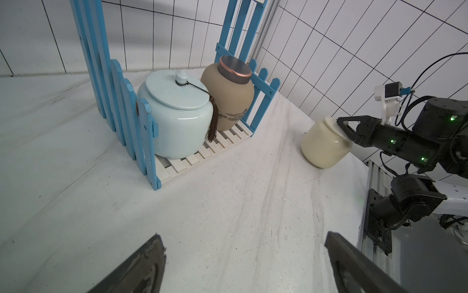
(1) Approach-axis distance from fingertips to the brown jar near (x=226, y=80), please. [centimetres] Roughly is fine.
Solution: approx. 28 cm
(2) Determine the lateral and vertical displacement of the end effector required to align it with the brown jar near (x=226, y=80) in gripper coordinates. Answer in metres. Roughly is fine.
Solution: left 0.03 m, up 0.05 m
